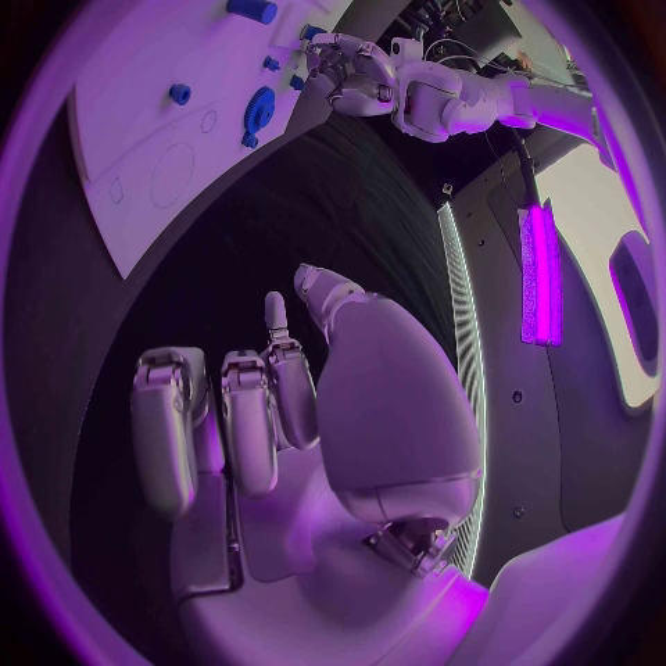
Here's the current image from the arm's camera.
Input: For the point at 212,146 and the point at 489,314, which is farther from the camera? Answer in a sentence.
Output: Of the point at 212,146 and the point at 489,314, the camera is farther from the point at 489,314.
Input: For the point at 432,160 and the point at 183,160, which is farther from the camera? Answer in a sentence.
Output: Of the point at 432,160 and the point at 183,160, the camera is farther from the point at 432,160.
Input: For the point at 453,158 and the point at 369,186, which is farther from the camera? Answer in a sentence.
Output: Of the point at 453,158 and the point at 369,186, the camera is farther from the point at 453,158.
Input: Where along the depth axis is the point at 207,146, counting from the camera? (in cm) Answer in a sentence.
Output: As far as I can tell, the point at 207,146 is 16 centimeters from the camera.
